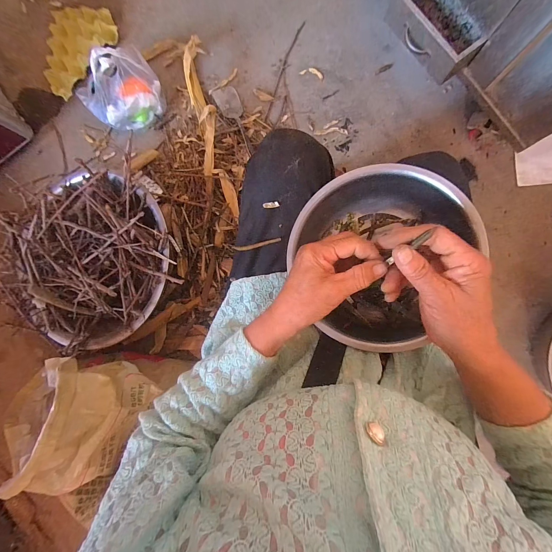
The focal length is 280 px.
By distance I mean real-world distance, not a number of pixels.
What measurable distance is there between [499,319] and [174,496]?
85.4cm

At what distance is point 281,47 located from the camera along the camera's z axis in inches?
29.35

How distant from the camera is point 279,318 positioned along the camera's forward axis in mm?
267

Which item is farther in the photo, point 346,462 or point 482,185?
point 482,185

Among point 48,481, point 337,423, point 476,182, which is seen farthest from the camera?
point 476,182

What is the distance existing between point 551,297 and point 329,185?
29.73 inches

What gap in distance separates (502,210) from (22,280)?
44.90 inches

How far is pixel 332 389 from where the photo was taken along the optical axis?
0.822ft

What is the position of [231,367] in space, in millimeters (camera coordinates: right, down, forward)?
(-45, 93, 280)

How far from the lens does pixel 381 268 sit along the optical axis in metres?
0.260

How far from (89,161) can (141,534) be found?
32.84 inches

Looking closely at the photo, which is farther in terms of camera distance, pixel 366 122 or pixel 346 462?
pixel 366 122

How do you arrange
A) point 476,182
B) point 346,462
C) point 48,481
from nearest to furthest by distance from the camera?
1. point 346,462
2. point 48,481
3. point 476,182

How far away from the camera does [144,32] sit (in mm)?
735

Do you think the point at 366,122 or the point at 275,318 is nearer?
the point at 275,318

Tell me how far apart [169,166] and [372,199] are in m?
0.611

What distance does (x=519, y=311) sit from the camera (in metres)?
0.712

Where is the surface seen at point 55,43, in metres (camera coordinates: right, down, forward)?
(-0.580, -0.611, 0.723)

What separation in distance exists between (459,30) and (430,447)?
2.727 ft

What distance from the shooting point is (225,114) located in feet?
2.430

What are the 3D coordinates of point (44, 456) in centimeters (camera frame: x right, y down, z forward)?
(-36.1, 28.2, 43.0)

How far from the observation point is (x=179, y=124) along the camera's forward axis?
0.747 meters

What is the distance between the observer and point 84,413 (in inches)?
18.45
